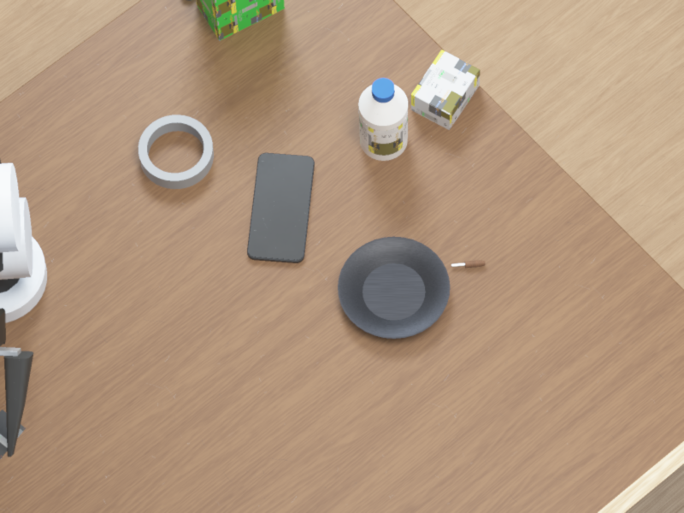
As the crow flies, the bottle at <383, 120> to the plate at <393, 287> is 0.22 m.
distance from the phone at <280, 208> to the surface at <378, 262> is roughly 0.15 m
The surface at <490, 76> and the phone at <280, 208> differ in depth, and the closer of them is the phone at <280, 208>.
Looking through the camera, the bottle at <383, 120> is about 3.75 m away.
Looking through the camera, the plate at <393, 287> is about 3.76 m away.
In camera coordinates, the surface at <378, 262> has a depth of 3.77 m.
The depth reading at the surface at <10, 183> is 3.28 m.
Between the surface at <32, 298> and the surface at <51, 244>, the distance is 0.10 m.
